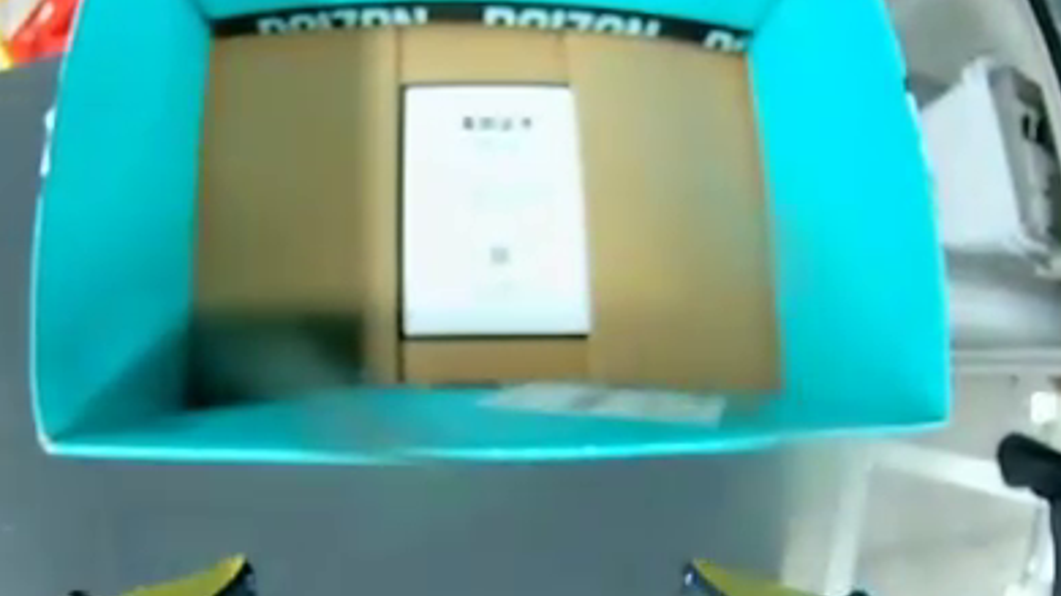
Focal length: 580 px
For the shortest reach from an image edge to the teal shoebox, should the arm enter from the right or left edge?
Left.
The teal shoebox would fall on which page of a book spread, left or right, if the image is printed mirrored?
Right.
